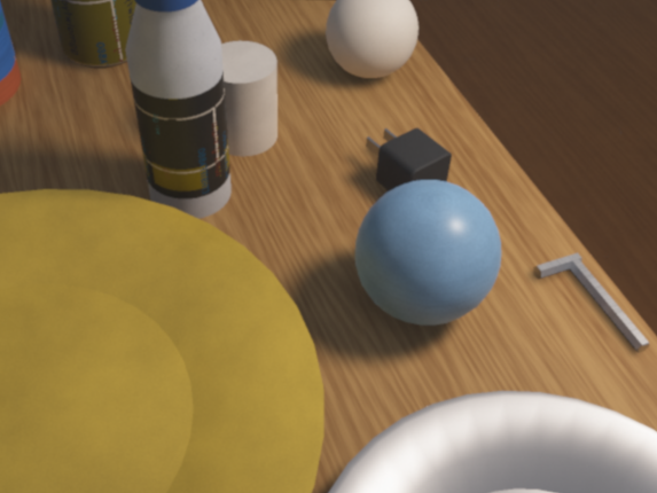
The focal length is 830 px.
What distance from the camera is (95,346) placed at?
0.379 metres

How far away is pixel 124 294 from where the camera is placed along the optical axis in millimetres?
400

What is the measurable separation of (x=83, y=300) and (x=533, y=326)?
21.7cm

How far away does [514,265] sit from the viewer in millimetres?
429

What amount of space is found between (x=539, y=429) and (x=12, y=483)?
0.217 metres

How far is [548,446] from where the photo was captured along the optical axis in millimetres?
344

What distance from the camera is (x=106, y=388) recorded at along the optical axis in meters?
0.363

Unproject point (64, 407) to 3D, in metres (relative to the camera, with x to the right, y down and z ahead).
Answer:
(-0.114, 0.070, 0.356)

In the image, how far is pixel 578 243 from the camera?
44.1 cm

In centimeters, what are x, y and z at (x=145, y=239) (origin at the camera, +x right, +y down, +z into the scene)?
(-9.2, -0.4, 41.6)

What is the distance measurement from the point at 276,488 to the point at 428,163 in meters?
0.195

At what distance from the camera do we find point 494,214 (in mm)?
454

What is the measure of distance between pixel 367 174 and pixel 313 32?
0.478 feet

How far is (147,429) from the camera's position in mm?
350
